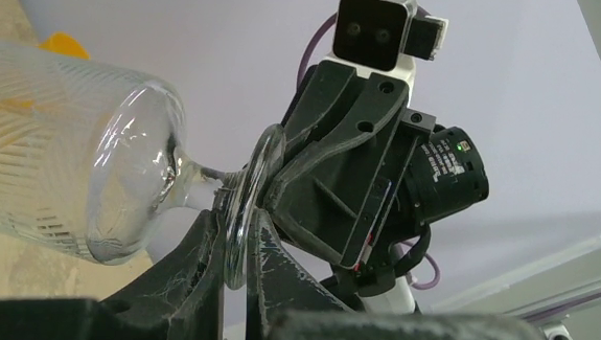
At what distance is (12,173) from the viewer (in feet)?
0.417

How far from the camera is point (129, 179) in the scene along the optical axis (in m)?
0.134

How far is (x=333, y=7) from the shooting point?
79.4cm

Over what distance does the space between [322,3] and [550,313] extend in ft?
2.207

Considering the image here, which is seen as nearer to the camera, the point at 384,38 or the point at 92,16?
the point at 384,38

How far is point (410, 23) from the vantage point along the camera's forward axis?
0.262m

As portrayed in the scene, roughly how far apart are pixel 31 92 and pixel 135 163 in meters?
0.039

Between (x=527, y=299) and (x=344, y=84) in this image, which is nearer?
(x=344, y=84)

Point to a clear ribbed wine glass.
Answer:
[32, 154]

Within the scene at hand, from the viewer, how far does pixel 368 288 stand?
368 mm

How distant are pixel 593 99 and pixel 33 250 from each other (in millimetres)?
938

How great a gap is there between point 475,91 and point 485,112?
0.139 feet

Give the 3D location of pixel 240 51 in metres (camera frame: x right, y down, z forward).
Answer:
(-0.113, -0.222, 0.826)

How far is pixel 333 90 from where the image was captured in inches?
9.34

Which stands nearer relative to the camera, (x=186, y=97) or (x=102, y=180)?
(x=102, y=180)

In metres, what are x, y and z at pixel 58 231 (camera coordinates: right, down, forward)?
(-0.074, 0.019, 0.132)

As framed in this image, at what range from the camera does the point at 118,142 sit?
12.8 cm

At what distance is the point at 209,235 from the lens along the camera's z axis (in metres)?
0.113
